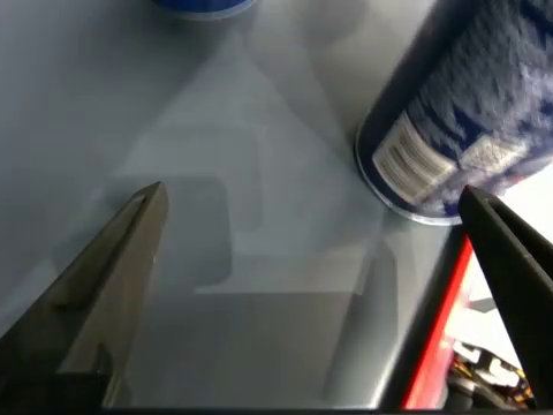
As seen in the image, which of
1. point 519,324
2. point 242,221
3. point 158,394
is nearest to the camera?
point 519,324

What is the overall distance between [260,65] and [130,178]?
0.273 feet

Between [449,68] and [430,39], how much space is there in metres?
0.013

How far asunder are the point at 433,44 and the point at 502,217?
0.056 meters

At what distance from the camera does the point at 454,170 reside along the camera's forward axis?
5.10 inches

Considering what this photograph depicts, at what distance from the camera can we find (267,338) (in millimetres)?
142

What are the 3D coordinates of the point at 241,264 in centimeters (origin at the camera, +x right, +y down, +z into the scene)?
(-1.4, 2.3, 15.1)

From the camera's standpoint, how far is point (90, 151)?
16.7cm

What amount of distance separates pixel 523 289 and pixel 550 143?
0.047 metres

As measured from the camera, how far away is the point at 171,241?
15.4cm

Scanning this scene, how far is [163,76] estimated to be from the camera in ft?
0.602

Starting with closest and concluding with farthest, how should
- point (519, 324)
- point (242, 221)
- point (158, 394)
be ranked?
point (519, 324), point (158, 394), point (242, 221)

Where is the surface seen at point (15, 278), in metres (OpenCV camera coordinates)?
(-0.099, 0.027, 0.146)

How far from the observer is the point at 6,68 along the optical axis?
0.595ft

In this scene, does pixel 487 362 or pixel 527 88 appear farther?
pixel 487 362

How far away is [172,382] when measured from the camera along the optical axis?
135 mm

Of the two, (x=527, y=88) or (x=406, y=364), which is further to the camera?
(x=406, y=364)

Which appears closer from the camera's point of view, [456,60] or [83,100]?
[456,60]

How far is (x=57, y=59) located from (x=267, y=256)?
0.457 feet

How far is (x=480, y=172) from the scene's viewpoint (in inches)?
4.93

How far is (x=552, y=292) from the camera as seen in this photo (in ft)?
0.264

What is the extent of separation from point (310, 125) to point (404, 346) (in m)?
0.103

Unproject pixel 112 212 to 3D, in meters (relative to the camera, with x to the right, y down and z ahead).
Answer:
(-0.067, 0.002, 0.157)
